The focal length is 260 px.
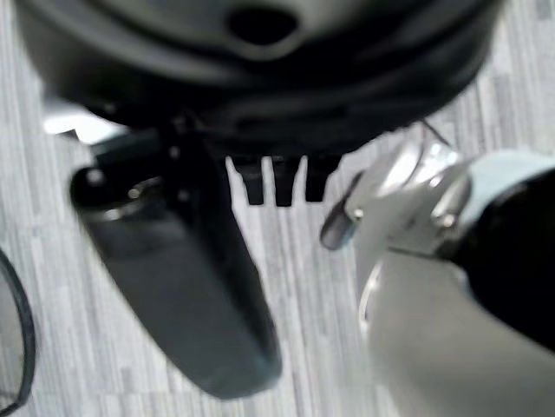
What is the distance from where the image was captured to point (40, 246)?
74.3cm

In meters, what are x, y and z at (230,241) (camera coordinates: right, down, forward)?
(-0.015, 0.008, 0.087)

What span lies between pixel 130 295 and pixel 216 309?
0.095 feet

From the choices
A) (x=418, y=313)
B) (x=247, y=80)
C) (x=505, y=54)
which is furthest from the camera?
(x=505, y=54)

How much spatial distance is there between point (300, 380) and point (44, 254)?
0.790 meters

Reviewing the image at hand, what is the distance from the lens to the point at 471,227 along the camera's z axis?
0.619 ft

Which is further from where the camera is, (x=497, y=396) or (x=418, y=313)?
(x=418, y=313)

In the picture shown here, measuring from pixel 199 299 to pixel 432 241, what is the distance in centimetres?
18.0

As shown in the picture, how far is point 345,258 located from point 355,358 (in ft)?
0.821

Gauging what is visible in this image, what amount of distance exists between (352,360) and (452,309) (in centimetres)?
59.1

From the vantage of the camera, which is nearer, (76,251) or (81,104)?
(81,104)

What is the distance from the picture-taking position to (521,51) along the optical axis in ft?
1.803

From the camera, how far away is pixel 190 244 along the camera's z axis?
0.067 metres

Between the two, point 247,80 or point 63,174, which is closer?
point 247,80

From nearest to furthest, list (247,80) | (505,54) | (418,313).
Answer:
(247,80)
(418,313)
(505,54)

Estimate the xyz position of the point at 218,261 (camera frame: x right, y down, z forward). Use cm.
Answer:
(-1.8, 1.4, 8.4)

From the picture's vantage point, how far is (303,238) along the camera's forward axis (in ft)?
2.121

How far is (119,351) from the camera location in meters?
0.737

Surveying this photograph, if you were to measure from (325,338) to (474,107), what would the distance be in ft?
2.063

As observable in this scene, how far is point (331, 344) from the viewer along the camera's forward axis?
65.4 centimetres

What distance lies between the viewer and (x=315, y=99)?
0.049m

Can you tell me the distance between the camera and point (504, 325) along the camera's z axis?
0.123 meters

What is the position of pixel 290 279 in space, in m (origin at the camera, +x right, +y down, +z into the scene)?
(0.034, 0.157, 0.659)
